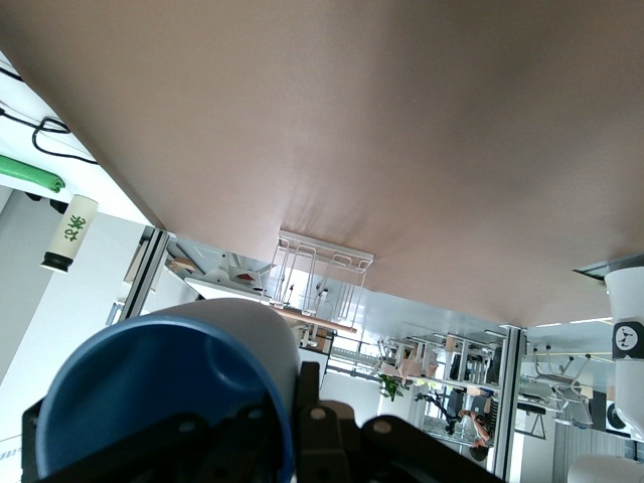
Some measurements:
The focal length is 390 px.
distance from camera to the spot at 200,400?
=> 19 cm or so.
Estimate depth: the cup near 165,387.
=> 18 cm, roughly.
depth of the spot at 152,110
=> It's about 54 cm away.
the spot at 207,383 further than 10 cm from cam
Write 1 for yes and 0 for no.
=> 1
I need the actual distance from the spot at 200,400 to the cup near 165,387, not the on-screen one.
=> Close to 2 cm.
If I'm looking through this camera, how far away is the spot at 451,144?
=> Roughly 45 cm from the viewpoint.
